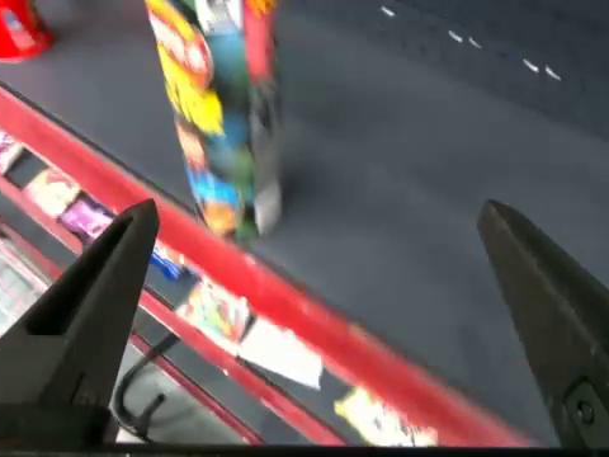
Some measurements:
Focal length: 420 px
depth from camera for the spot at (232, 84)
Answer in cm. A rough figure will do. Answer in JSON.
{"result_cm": 19}
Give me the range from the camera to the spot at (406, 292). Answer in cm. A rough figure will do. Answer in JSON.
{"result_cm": 31}
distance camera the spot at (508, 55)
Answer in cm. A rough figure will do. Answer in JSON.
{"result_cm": 41}
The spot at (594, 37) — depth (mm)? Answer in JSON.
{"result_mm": 365}
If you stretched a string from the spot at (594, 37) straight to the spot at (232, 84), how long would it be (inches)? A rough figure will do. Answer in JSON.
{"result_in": 13}
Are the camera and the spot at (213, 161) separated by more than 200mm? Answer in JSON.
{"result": true}
